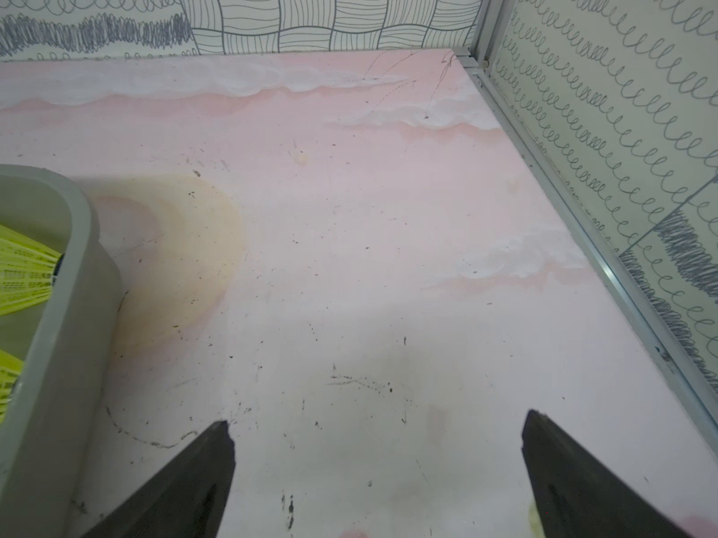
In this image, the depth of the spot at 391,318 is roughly 0.21 m.
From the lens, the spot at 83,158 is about 0.27 m away.
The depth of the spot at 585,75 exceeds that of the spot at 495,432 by 0.12 m.
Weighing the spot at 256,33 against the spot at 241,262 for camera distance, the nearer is the spot at 241,262.
